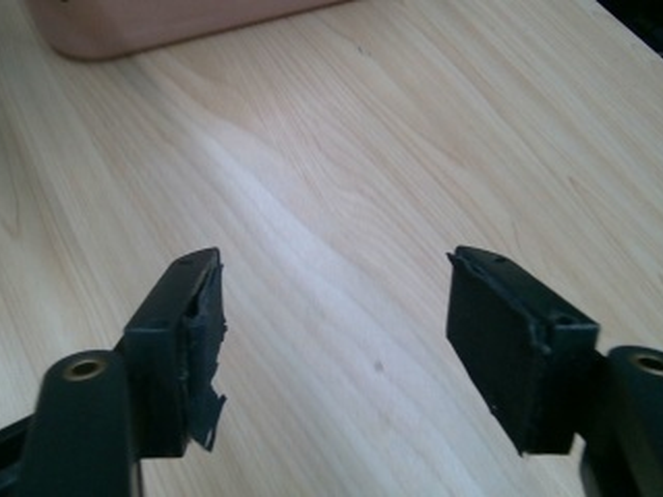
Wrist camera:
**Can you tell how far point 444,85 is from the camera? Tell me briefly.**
Looks like 30.9 cm.

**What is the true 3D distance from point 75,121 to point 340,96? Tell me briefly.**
Around 15.2 cm.

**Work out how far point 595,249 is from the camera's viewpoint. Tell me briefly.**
About 27.5 cm from the camera.

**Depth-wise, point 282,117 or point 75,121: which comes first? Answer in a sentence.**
It's point 75,121.

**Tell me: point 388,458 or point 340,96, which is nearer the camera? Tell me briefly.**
point 388,458

